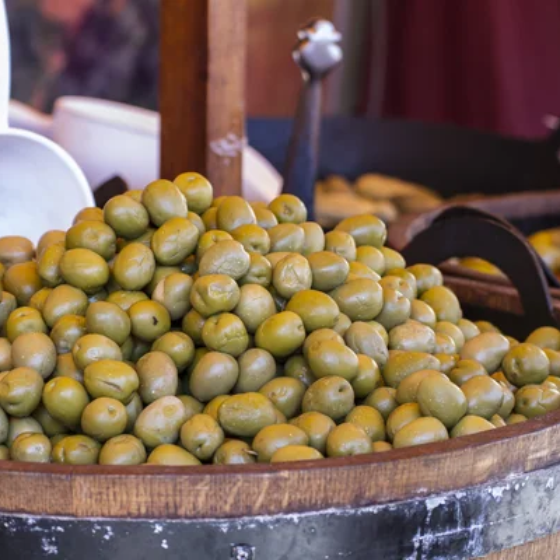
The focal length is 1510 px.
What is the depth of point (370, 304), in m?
0.752
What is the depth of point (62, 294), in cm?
73.8
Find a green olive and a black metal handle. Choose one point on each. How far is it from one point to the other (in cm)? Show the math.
Green olive: pixel (420, 433), depth ≈ 67.4 cm
Black metal handle: pixel (310, 108), depth ≈ 102.2 cm
Offset across the image ≈ 18.7 cm
Depth offset = 102.2 - 67.4 = 34.8 cm
Distance = √(offset across the image² + depth offset²) = √(18.7² + 34.8²) = 39.5 cm
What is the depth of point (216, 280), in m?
0.713
